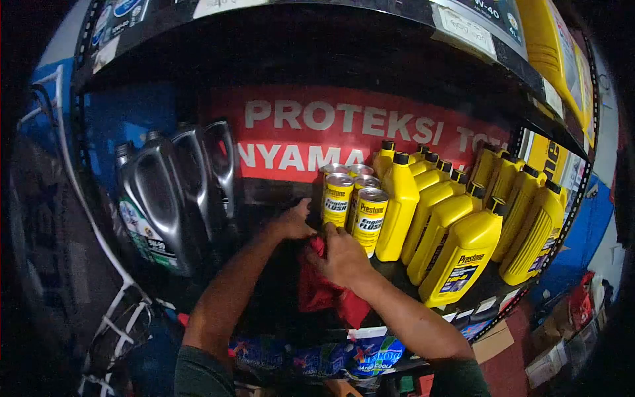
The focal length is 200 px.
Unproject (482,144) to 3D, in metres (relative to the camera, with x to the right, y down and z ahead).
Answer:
(0.550, -0.179, 0.510)

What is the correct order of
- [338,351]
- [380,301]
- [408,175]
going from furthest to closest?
[338,351] > [408,175] > [380,301]

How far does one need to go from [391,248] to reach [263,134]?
44.8 cm

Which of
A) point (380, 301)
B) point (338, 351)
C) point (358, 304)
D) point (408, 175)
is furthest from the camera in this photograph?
point (338, 351)

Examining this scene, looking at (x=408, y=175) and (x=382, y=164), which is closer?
(x=408, y=175)

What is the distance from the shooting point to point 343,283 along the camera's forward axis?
32.8 cm

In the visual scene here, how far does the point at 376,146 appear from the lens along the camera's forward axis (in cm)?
57.3

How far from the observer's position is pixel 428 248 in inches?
13.62

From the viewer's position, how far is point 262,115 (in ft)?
1.711

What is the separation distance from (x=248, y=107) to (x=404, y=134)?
1.501ft

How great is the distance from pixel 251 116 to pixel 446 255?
0.577 metres

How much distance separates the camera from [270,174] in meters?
0.601

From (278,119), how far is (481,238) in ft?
1.803

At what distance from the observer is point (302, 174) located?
23.67 inches

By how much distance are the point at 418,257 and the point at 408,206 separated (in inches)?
4.35

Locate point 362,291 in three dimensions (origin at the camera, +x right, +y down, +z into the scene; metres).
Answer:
(0.071, 0.159, 0.311)

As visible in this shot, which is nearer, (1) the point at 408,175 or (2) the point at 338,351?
(1) the point at 408,175

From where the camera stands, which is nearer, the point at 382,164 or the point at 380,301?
the point at 380,301

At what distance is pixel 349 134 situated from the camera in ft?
1.829

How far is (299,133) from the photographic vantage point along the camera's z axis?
54.5 centimetres

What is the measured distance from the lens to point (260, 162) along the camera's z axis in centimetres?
58.3

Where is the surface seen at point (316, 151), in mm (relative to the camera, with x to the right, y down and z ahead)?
(-12, -132, 574)

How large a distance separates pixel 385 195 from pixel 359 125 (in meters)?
0.240
